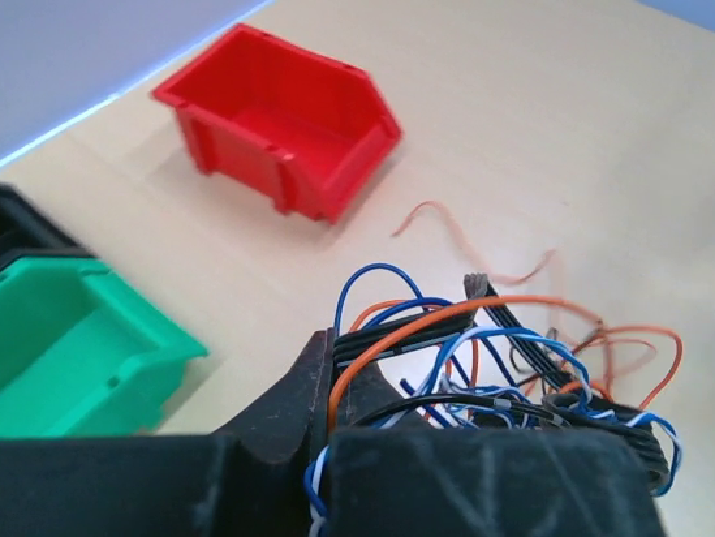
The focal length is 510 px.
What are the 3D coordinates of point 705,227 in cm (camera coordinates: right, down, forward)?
(31.1, -3.7, 45.0)

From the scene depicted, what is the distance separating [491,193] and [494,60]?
19.7 centimetres

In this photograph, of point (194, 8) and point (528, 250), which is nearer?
point (528, 250)

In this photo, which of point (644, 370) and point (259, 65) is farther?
point (259, 65)

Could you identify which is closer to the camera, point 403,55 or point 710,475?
point 710,475

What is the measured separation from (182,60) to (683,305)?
55.1cm

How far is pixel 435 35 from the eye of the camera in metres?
0.599

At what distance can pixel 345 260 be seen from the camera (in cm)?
42.8

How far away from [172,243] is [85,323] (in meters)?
0.094

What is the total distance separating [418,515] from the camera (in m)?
0.030

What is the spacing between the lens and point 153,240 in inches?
17.18

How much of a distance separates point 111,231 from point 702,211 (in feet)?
1.734

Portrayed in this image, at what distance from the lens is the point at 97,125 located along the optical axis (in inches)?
20.18

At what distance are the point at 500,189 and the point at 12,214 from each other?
16.04 inches

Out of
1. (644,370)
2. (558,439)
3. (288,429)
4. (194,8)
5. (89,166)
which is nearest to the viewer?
(558,439)

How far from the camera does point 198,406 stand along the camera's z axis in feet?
1.175

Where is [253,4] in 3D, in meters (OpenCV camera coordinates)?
(-0.126, -0.318, 0.623)

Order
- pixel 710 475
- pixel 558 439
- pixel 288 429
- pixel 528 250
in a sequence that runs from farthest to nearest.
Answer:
pixel 528 250 → pixel 710 475 → pixel 288 429 → pixel 558 439

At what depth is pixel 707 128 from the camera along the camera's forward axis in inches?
20.46

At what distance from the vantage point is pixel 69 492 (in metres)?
0.031

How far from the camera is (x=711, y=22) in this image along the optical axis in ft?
2.056

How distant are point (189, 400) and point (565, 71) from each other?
20.23 inches

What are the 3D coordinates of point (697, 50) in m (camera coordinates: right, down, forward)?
(0.395, -0.253, 0.591)
